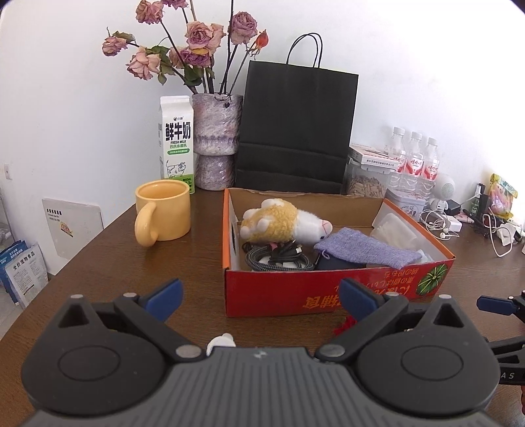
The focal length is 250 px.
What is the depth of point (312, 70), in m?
0.468
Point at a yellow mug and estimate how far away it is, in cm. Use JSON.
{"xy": [163, 200], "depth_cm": 35.2}
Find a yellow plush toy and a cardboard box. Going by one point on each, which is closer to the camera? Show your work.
Yellow plush toy: at (279, 223), depth ≈ 32.5 cm
Cardboard box: at (252, 294), depth ≈ 24.3 cm
Comparison: 24.3 < 32.5
Closer: cardboard box
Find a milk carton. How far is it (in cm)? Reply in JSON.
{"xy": [176, 126], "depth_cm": 48.7}
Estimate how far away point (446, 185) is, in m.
0.569
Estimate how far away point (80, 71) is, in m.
0.573
